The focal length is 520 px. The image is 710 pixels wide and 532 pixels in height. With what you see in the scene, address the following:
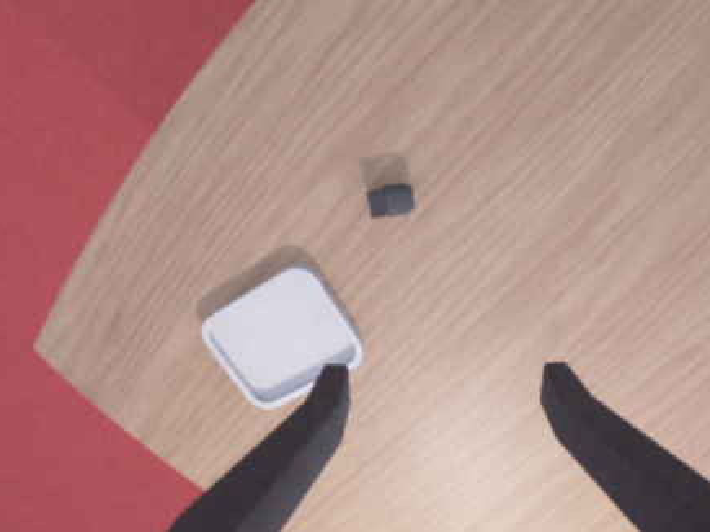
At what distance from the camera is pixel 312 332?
393mm

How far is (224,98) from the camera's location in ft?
1.141

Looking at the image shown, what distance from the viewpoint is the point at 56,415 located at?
1384 mm

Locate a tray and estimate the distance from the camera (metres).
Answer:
[283,336], 0.397 metres

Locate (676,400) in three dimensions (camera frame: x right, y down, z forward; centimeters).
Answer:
(27.8, 12.0, 38.6)

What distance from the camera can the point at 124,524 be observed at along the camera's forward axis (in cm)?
150.7

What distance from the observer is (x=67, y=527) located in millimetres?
1567

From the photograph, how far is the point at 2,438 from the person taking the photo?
4.795 feet

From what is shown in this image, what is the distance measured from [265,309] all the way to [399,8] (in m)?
0.235

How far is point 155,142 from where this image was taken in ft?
1.189

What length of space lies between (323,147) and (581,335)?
239 mm

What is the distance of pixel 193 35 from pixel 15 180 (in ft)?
2.023

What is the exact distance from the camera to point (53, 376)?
1337 millimetres

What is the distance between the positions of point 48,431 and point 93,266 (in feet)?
4.489

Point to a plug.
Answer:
(390, 201)

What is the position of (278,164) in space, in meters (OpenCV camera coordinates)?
(-0.054, -0.071, 0.359)
